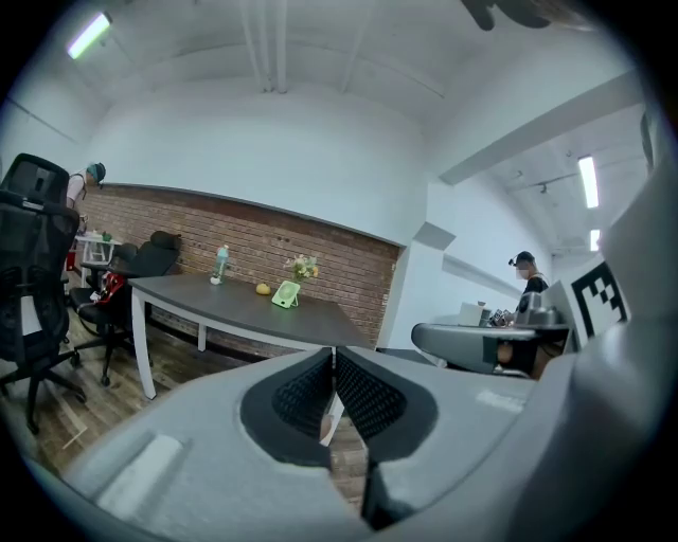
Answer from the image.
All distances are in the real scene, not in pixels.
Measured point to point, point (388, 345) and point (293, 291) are 1.01 metres apart.
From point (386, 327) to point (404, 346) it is 0.26 metres.
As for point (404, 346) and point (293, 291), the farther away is point (404, 346).
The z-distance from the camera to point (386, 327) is 1.44 metres.
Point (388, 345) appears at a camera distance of 1.34 metres.
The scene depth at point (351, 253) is 1.47 metres.
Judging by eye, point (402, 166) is 1.42 metres from the camera.
